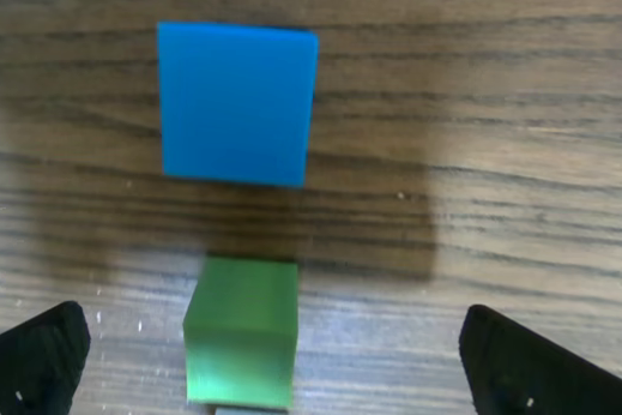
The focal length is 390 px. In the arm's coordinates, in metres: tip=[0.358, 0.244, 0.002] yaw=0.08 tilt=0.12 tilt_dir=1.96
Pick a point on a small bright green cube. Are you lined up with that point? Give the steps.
Small bright green cube: at (242, 335)
Going straight down, the gripper lands at: (273, 323)
Error right in the image ~ -0.007 m
Error up in the image ~ 0.004 m
Image right, in the arm's axes = (cos(yaw), sin(yaw)) = (cos(0.08), sin(0.08)) = (0.997, 0.080)
Image up, in the arm's axes = (-sin(yaw), cos(yaw)) = (-0.080, 0.997)
Move = error right * image right + error up * image up = -0.007 * (0.997, 0.080) + 0.004 * (-0.080, 0.997) = (-0.007, 0.003) m
Goal = tip + move = (0.358, 0.244) + (-0.007, 0.003) = (0.351, 0.247) m
Distance to move = sqrt((-0.007)**2 + 0.003**2) = 0.008 m
Lined up (within 0.02 m)? 0.008 < 0.02, so yes
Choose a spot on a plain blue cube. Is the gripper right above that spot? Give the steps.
Plain blue cube: at (239, 103)
Going straight down, the gripper lands at: (273, 323)
Error right in the image ~ -0.007 m
Error up in the image ~ 0.056 m
Image right, in the arm's axes = (cos(yaw), sin(yaw)) = (cos(0.08), sin(0.08)) = (0.997, 0.080)
Image up, in the arm's axes = (-sin(yaw), cos(yaw)) = (-0.080, 0.997)
Move = error right * image right + error up * image up = -0.007 * (0.997, 0.080) + 0.056 * (-0.080, 0.997) = (-0.011, 0.055) m
Goal = tip + move = (0.358, 0.244) + (-0.011, 0.055) = (0.347, 0.299) m
Distance to move = sqrt((-0.011)**2 + 0.055**2) = 0.056 m
Lined up (within 0.02 m)? 0.056 >= 0.02, so no
